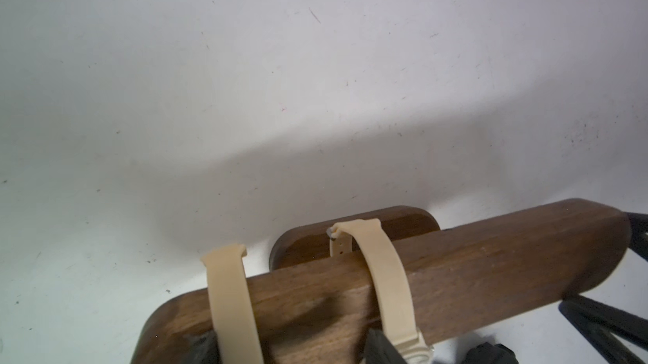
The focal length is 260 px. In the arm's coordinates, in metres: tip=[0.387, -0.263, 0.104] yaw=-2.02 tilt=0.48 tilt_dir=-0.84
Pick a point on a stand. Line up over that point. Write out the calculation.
Stand: at (453, 282)
Where the gripper would land: (294, 341)
Offset right in the image ≈ 0.070 m
Offset up in the image ≈ 0.015 m
Image right, in the arm's axes = (cos(yaw), sin(yaw)) = (cos(-2.02), sin(-2.02)) = (-0.434, -0.901)
Image up, in the arm's axes = (-sin(yaw), cos(yaw)) = (0.901, -0.434)
Move = offset right × image right + offset up × image up = 0.070 × (-0.434, -0.901) + 0.015 × (0.901, -0.434) = (-0.017, -0.070) m
Goal = tip + move = (0.387, -0.263) + (-0.017, -0.070) = (0.370, -0.333) m
Distance to move = √((-0.017)² + (-0.070)²) = 0.072 m
Already lined up (within 0.02 m)? 0.072 ≥ 0.02, so no
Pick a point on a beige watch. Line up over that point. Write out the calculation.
Beige watch: at (237, 331)
Where the gripper would land: (294, 341)
Offset right in the image ≈ -0.020 m
Offset up in the image ≈ 0.009 m
Image right, in the arm's axes = (cos(yaw), sin(yaw)) = (cos(-2.02), sin(-2.02)) = (-0.434, -0.901)
Image up, in the arm's axes = (-sin(yaw), cos(yaw)) = (0.901, -0.434)
Move = offset right × image right + offset up × image up = -0.020 × (-0.434, -0.901) + 0.009 × (0.901, -0.434) = (0.017, 0.014) m
Goal = tip + move = (0.387, -0.263) + (0.017, 0.014) = (0.404, -0.249) m
Distance to move = √(0.017² + 0.014²) = 0.022 m
Already lined up (within 0.02 m)? 0.022 ≥ 0.02, so no
